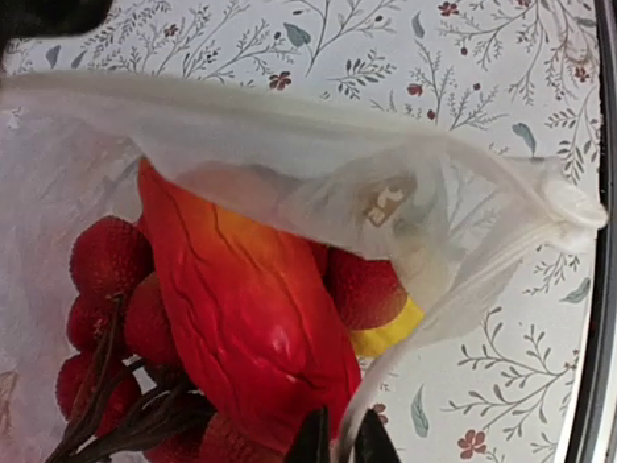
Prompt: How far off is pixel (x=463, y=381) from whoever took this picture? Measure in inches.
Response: 9.9 in

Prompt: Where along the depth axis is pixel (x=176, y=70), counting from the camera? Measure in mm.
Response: 350 mm

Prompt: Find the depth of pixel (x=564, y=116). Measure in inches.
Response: 11.8 in

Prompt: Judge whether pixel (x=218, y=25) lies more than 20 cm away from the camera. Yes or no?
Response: yes

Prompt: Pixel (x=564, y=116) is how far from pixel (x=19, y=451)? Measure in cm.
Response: 48.6 cm

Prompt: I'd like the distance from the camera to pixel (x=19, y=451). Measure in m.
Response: 0.262 m

